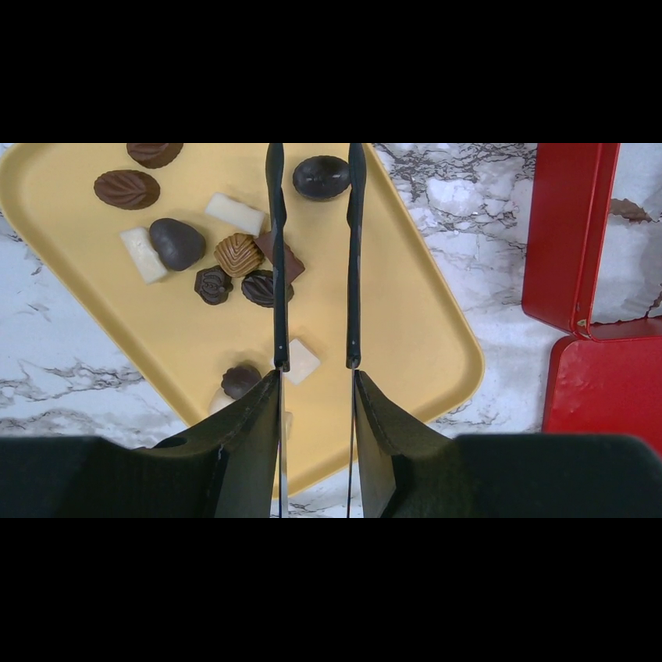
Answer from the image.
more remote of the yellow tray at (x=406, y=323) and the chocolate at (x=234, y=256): the yellow tray
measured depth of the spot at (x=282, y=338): 5.6 inches
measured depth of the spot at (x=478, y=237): 9.4 inches
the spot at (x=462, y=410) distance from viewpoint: 11.0 inches
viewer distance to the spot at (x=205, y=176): 8.7 inches
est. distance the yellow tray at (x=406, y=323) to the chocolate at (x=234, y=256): 5.1 inches
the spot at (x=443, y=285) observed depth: 9.2 inches
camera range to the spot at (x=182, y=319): 9.8 inches
